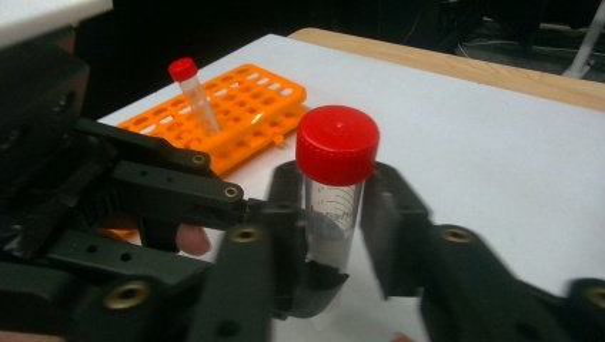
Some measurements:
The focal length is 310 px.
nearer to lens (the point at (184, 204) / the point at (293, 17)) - The point at (184, 204).
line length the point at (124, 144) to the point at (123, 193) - 0.8 inches.
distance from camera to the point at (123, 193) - 4.6 inches.
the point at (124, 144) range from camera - 4.9 inches.
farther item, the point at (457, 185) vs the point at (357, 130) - The point at (457, 185).
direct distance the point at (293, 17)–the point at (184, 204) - 58.6 inches.
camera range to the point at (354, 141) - 2.9 inches.
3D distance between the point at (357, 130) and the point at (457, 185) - 8.9 inches.
